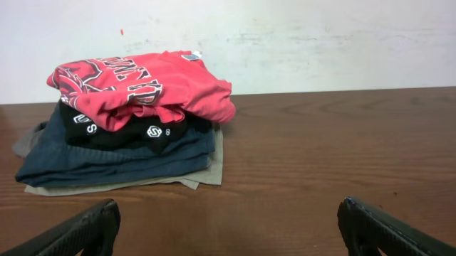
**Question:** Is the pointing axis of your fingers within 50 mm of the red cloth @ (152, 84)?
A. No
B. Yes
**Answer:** A

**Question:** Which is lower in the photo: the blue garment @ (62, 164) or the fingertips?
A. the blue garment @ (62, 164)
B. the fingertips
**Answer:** B

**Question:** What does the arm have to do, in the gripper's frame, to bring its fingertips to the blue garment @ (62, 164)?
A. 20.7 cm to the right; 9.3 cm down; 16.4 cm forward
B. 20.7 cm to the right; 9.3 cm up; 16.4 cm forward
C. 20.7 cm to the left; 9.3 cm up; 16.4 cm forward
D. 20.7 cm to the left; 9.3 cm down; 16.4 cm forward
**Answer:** D

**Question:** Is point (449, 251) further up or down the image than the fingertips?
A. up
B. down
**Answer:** B

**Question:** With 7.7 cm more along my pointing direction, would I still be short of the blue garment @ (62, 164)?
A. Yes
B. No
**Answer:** A

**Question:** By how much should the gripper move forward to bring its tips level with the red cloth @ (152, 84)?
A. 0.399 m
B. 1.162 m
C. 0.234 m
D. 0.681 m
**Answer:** C

